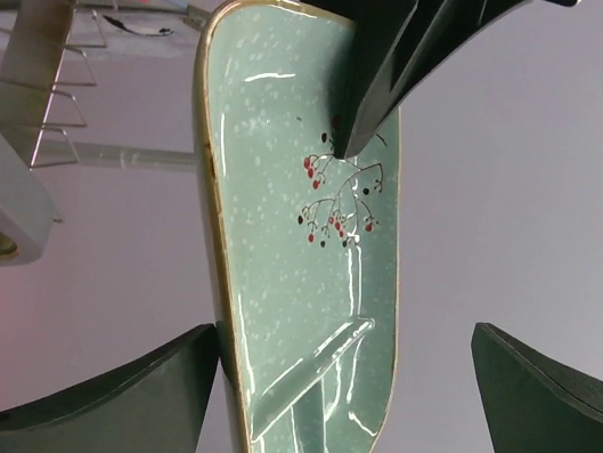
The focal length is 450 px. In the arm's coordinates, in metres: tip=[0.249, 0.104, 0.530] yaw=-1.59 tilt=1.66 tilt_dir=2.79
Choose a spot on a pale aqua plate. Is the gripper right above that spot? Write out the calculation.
Pale aqua plate: pixel (303, 221)
Going straight down, the gripper lands at: (235, 329)
Error right in the image ≈ -0.023 m, after correcting for the viewing angle (in raw pixels, the point is right of the landing spot)
Error up in the image ≈ -0.052 m, after correcting for the viewing angle (in raw pixels, the point is above the landing spot)
Image right, in the arm's axes = (cos(yaw), sin(yaw)) = (cos(-1.59), sin(-1.59)) = (-0.019, -1.000)
Image up, in the arm's axes = (-sin(yaw), cos(yaw)) = (1.000, -0.019)
Move = error right * image right + error up * image up = -0.023 * (-0.019, -1.000) + (-0.052) * (1.000, -0.019) = (-0.052, 0.024) m
Goal = tip + move = (0.249, 0.104) + (-0.052, 0.024) = (0.197, 0.128) m
Length of the move = sqrt((-0.052)^2 + 0.024^2) = 0.057 m
Lined up (within 0.02 m)? 0.057 >= 0.02, so no
